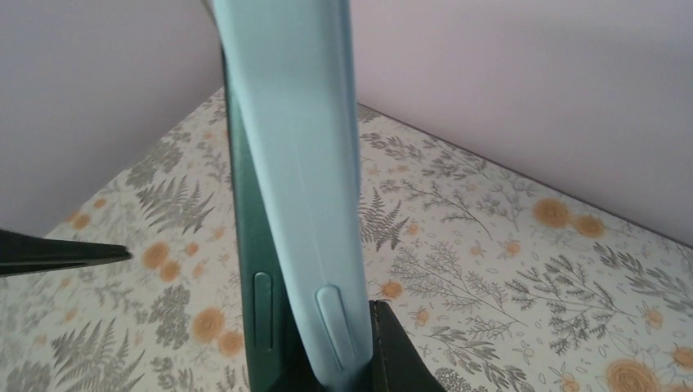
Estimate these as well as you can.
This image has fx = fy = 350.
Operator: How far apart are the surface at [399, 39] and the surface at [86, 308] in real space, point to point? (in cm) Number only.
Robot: 54
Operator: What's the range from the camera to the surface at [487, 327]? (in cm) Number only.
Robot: 36
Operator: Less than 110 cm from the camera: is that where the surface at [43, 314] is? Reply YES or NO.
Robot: YES
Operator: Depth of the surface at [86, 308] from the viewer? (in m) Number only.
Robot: 0.47
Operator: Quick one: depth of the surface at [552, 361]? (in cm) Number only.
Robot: 33
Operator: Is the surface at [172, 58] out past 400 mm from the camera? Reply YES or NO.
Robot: YES
